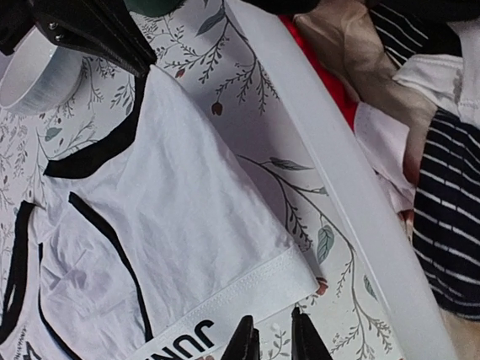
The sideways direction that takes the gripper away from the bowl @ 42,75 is right.
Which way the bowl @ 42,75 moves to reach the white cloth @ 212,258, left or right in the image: right.
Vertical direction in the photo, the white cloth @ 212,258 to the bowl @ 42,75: up.
